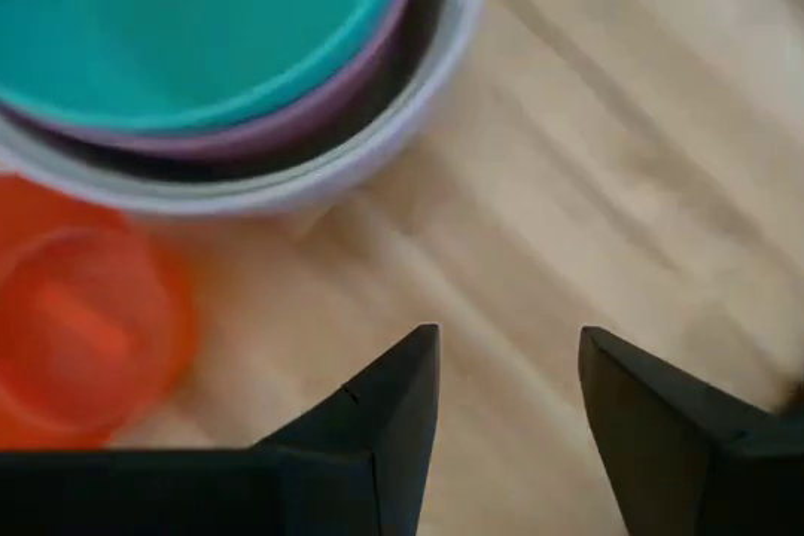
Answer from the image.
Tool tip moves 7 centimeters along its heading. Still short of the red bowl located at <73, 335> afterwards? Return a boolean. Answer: true
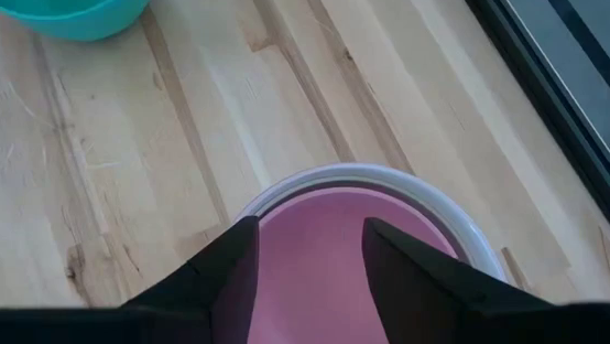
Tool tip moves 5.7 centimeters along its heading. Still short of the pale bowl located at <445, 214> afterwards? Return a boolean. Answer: true
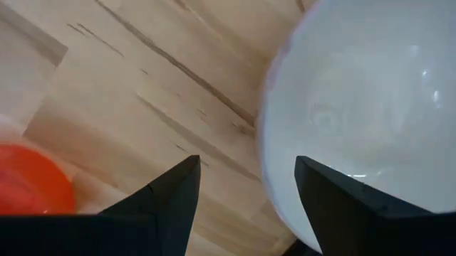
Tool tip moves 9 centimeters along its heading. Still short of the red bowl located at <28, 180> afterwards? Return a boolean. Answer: false
